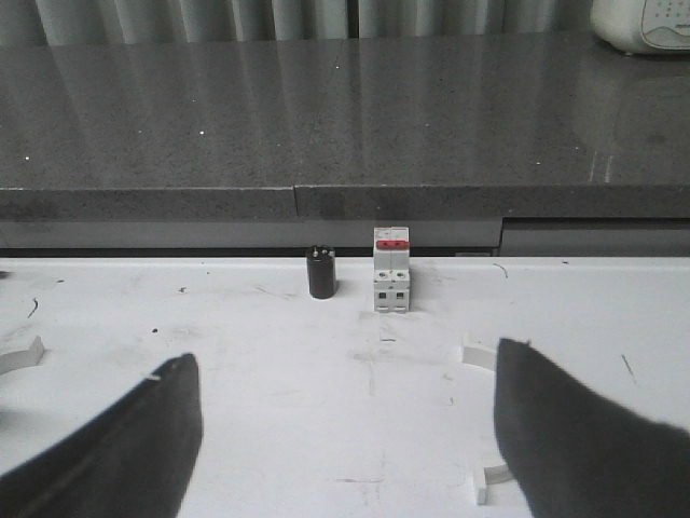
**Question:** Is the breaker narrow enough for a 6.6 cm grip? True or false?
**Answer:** true

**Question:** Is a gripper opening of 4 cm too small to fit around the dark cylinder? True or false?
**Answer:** false

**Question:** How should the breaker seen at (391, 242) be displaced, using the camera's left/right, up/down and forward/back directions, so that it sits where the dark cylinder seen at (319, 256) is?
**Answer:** left: 7.1 cm, then down: 1.4 cm, then forward: 2.4 cm

